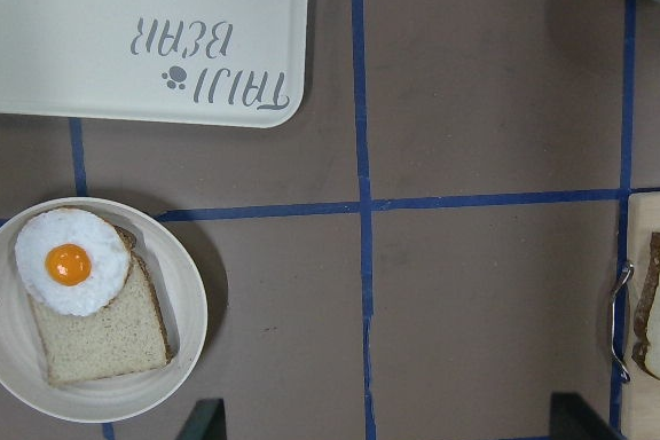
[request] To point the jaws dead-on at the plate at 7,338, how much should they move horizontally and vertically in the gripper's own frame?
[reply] It's 309 millimeters left and 84 millimeters down in the gripper's frame.
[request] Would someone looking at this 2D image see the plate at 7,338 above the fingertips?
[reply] Yes.
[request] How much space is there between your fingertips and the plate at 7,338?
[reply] Something like 436 millimeters.
